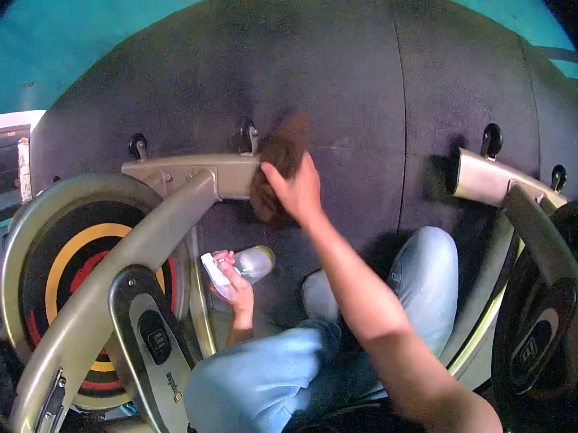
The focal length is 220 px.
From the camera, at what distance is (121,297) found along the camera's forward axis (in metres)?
0.208

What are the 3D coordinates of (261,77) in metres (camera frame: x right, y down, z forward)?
(-0.054, -0.294, 0.402)

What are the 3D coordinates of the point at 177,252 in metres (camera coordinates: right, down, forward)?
(-0.249, 0.082, 0.451)

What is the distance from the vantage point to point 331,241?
0.344 m

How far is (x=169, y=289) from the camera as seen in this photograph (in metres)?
0.424

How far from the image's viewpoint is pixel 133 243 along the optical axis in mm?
257

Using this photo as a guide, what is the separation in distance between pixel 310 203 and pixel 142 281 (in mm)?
288

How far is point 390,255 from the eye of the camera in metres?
0.498

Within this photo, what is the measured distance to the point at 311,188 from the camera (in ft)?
1.206

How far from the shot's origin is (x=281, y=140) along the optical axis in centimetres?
38.5

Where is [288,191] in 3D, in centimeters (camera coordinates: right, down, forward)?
(-0.1, -4.1, 36.7)

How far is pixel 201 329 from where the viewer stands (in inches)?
20.87

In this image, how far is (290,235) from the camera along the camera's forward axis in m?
0.536

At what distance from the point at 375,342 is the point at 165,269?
42.7 centimetres
